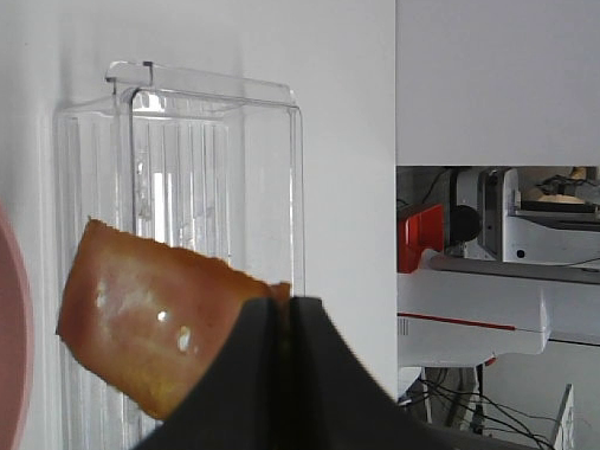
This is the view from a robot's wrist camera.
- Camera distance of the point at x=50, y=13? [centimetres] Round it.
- 24 centimetres
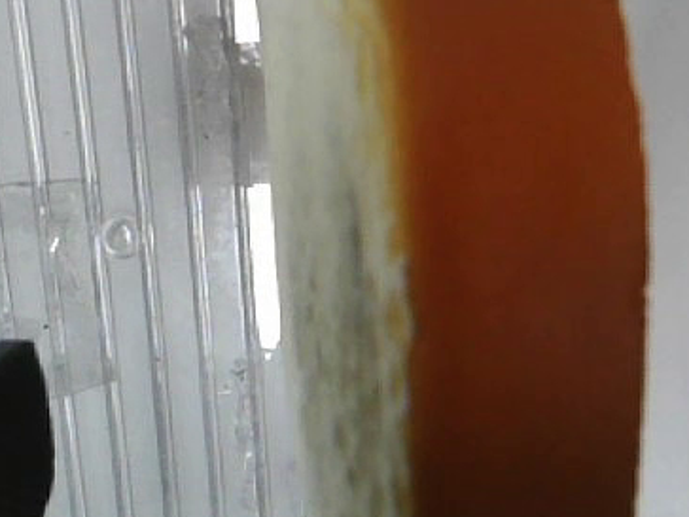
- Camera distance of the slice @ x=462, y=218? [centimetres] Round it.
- 7 centimetres
